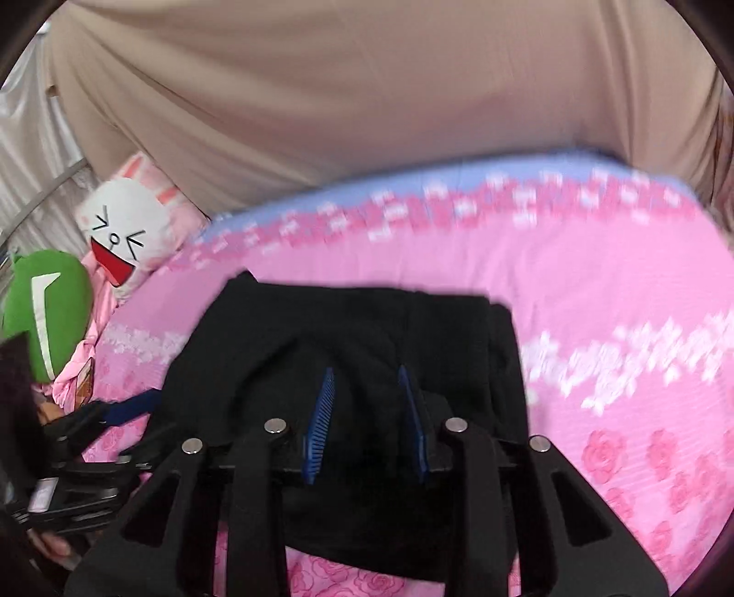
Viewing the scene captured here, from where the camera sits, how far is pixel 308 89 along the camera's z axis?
34.2 cm

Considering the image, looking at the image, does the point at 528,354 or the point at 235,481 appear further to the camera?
the point at 528,354

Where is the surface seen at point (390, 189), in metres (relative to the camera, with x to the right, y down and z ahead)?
(0.042, -0.193, 0.470)

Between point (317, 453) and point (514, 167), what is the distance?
506 mm

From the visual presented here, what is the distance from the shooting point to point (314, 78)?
0.325 meters

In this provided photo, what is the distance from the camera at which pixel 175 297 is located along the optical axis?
46.0 cm

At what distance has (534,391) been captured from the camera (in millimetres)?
173

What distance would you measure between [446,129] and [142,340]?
0.644 m

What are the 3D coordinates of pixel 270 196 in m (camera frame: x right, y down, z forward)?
(-0.229, -0.247, 0.615)

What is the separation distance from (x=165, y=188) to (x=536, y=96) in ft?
2.891

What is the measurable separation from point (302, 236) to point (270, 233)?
3.84 inches

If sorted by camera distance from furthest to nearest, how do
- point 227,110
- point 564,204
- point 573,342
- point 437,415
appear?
point 227,110 > point 564,204 > point 573,342 > point 437,415

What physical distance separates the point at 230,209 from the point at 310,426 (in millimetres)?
758

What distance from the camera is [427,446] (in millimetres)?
70

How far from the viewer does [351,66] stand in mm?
302

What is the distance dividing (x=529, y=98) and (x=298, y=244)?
1.455 feet

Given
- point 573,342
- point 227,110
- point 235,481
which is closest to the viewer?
point 235,481

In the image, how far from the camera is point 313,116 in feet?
1.282

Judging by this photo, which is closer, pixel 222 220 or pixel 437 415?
pixel 437 415

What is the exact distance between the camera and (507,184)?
14.72 inches

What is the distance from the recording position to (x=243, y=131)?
439mm

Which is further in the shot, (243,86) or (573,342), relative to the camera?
(243,86)

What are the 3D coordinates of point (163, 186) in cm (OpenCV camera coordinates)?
(-56.8, -31.6, 59.1)
